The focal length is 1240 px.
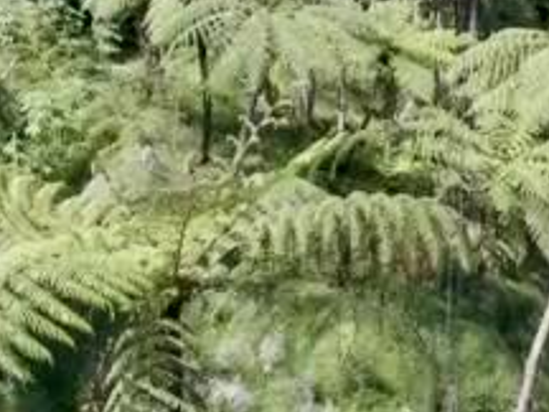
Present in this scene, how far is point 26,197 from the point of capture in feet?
19.0

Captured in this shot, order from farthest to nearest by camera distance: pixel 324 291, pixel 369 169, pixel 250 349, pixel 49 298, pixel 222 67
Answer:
pixel 369 169
pixel 250 349
pixel 222 67
pixel 324 291
pixel 49 298

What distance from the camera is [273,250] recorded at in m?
5.17

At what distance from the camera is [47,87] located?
1477 centimetres

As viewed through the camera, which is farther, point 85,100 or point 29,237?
point 85,100

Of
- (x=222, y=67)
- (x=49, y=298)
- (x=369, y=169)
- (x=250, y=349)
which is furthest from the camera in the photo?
(x=369, y=169)

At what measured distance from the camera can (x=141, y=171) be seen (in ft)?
18.9

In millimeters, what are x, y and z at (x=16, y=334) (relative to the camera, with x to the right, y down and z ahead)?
(-939, 468, 4680)

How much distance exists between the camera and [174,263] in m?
5.14

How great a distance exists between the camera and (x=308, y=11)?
10606mm

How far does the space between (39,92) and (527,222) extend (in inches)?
221

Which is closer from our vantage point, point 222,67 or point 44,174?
point 222,67

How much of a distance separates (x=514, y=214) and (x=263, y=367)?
3058mm

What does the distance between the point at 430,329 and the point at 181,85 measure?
5.14m

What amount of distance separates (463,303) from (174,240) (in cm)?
1054

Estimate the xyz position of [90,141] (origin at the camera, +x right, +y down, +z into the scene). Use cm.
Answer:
(-195, -69, 1342)

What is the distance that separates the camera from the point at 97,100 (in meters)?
12.7

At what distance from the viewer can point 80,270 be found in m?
4.86

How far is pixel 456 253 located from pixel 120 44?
1426 centimetres

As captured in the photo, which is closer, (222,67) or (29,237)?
(29,237)

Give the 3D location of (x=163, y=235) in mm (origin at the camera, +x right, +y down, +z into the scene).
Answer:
(-464, 122, 5326)

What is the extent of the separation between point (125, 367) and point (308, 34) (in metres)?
5.96

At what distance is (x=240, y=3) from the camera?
10591 mm
